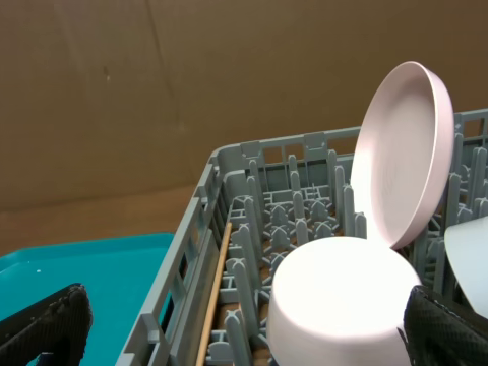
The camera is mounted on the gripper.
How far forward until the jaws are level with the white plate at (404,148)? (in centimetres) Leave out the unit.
24.4

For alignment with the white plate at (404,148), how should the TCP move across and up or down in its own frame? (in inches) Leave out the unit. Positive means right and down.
[+6.2, +1.4]

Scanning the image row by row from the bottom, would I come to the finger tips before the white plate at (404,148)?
yes

